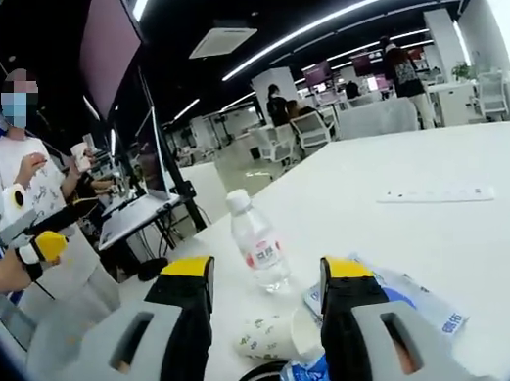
Input: If this photo were rotated a quarter turn clockwise, would the white power strip end up below or above the paper cup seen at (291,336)?
Output: Below
Input: If a tool must reach the dark monitor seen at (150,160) from the side facing the paper cup, is that right or left, from the camera's view?
Output: Right
Input: Would light from a torch held at the dark monitor have to travel left or right across the picture to reach the white power strip?
Output: Right
Input: Suppose you skip the bottle seen at (254,235) except when it is nearer the camera than the white power strip. Do you skip the bottle seen at (254,235)?
Output: No
Input: If depth is the z coordinate along the optical axis, pointing away from the lens, is the depth of the bottle seen at (254,235) higher than that of the dark monitor?
Output: No
Input: Trimming the image from the bottom edge upward, which of the dark monitor or the paper cup stays visible longer?
Output: The dark monitor
